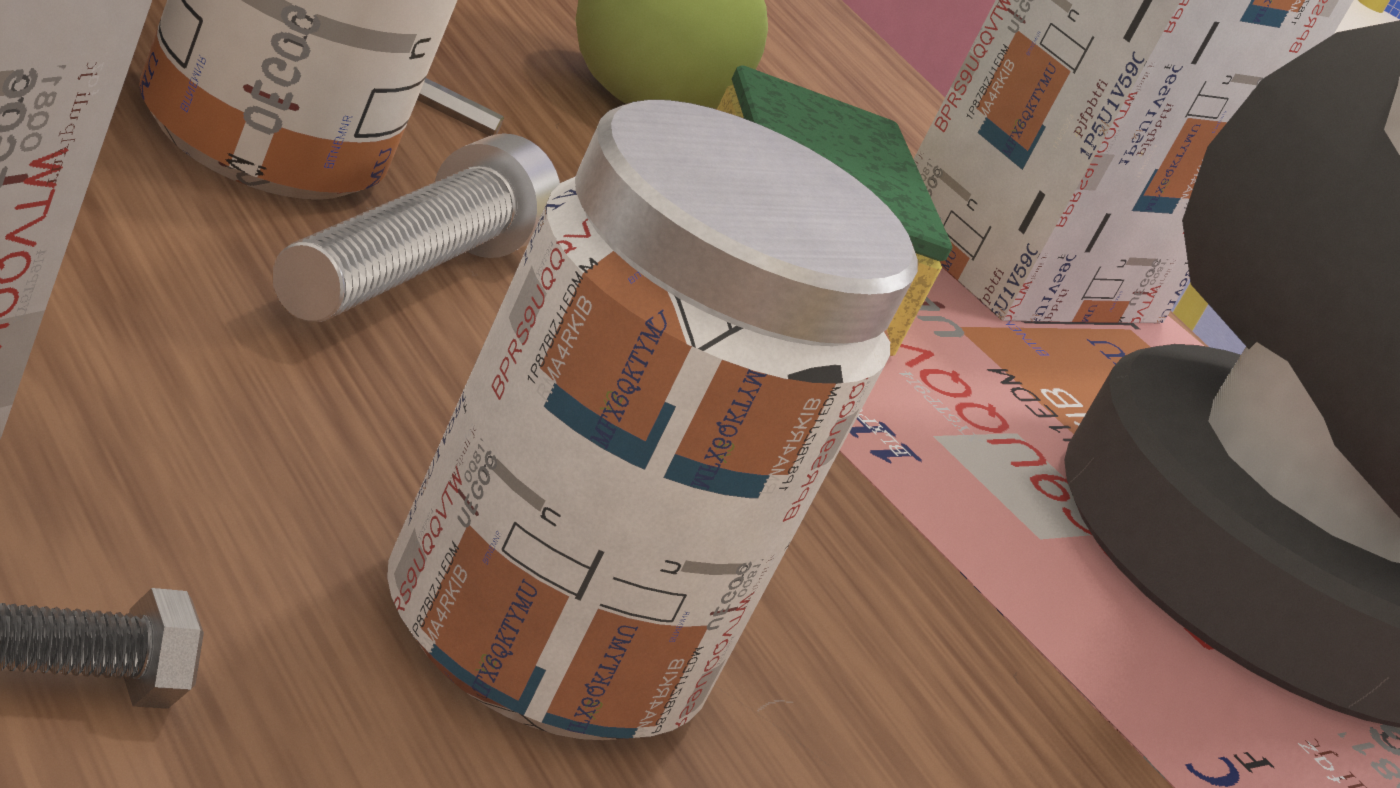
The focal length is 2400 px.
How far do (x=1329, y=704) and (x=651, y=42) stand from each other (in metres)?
0.293

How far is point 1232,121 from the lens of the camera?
2.166 ft

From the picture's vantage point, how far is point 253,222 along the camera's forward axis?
0.609 m

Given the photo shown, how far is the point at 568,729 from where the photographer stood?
0.470 meters

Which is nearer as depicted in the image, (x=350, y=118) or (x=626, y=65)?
(x=350, y=118)

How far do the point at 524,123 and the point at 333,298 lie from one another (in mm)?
194

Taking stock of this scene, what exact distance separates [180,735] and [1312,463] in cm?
33.0

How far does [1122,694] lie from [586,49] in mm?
296

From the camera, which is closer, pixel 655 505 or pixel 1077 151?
pixel 655 505

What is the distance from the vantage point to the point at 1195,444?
65.0 cm

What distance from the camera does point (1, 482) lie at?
471 millimetres

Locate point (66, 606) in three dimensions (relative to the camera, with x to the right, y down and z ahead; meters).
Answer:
(-0.118, 0.040, 0.447)

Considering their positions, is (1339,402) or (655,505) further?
(1339,402)

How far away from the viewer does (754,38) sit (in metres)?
0.769

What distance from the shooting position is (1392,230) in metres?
0.603

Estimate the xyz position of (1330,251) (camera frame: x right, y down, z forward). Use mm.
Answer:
(162, -37, 616)

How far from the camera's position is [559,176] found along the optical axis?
715 mm

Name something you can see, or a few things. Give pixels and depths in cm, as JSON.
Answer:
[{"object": "jar", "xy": [648, 421], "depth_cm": 43.8}]
